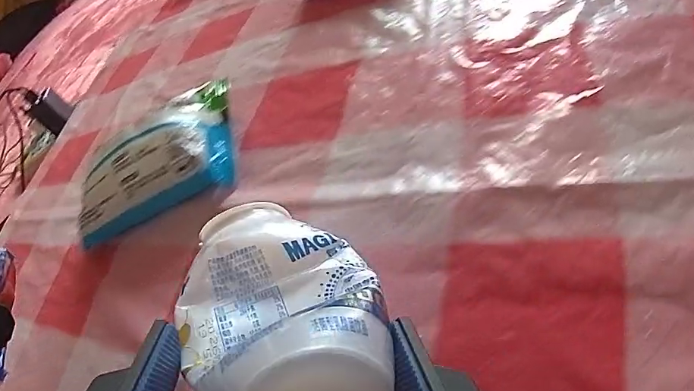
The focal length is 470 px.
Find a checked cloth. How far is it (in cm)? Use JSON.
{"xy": [626, 181], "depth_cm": 12.1}
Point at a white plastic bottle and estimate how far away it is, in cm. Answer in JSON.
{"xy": [284, 341], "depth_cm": 9.9}
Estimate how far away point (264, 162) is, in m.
0.219
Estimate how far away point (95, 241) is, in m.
0.240
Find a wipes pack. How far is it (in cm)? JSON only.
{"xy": [155, 174], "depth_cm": 22.1}
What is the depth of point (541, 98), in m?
0.157
